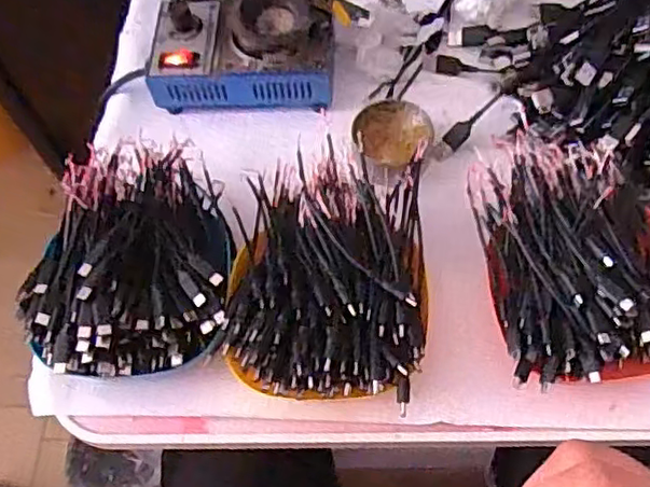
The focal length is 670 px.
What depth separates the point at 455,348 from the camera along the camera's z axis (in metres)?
0.47

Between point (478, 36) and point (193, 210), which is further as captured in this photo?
point (478, 36)

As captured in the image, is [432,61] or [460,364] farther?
[432,61]

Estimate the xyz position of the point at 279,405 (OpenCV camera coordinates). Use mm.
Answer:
(-30, 109, 438)

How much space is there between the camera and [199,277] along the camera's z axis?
46.2cm

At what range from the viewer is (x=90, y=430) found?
1.528 ft

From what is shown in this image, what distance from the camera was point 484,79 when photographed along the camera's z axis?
0.59 meters

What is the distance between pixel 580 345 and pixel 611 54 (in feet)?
0.76

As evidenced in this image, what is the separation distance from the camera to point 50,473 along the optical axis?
98.8 centimetres

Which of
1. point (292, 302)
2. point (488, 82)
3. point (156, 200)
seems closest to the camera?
point (292, 302)

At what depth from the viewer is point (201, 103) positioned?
1.958 ft

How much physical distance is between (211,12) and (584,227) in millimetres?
362

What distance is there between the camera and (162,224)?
1.595 ft

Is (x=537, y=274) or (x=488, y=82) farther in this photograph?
(x=488, y=82)

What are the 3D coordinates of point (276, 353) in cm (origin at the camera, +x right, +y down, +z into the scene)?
(-3.0, 7.1, 42.0)

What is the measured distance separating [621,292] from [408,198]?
0.524 feet

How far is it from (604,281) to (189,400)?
0.938 feet

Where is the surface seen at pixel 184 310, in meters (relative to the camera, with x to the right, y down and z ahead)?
(-0.091, 0.046, 0.445)

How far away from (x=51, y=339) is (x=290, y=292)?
0.524 ft

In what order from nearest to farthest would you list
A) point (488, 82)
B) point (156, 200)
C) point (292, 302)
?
1. point (292, 302)
2. point (156, 200)
3. point (488, 82)

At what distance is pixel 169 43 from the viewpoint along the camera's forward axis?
0.60m

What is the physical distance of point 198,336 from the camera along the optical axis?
44.9cm

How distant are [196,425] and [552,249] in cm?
26.8
